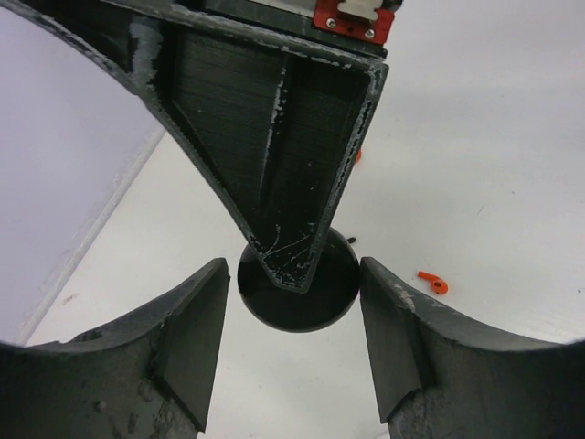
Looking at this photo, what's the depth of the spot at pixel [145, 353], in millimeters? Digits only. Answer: 69
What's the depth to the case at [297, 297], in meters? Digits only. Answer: 0.133
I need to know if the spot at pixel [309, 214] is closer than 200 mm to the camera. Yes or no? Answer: yes
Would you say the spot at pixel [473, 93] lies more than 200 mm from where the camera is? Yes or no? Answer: yes
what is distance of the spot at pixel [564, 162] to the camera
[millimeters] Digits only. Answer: 336
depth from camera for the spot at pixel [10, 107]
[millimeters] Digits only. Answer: 489
